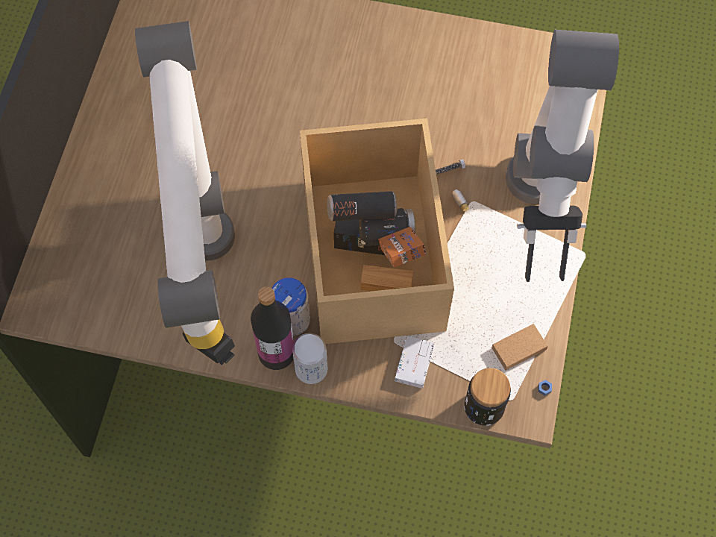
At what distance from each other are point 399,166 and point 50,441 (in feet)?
4.651

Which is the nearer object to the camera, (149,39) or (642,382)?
(149,39)

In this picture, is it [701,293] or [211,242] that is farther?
[701,293]

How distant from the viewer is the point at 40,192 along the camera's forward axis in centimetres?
252.4

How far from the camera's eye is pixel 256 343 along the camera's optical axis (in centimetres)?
230.7

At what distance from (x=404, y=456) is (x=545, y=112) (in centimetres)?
139.8

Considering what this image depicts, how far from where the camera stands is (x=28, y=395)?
336.6 centimetres

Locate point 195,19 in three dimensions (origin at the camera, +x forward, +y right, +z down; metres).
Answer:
(2.761, -0.381, -0.584)

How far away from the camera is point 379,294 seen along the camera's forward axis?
7.304 feet

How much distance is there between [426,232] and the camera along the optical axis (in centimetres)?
249.9

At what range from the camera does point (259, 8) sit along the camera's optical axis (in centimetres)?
277.5

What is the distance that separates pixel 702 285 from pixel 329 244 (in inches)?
58.38

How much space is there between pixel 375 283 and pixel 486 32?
71.0 centimetres

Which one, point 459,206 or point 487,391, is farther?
point 459,206

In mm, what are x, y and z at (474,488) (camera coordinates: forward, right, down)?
(3254, 323, 609)

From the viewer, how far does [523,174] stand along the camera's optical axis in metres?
2.471

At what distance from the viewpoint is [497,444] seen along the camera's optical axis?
3.306 meters
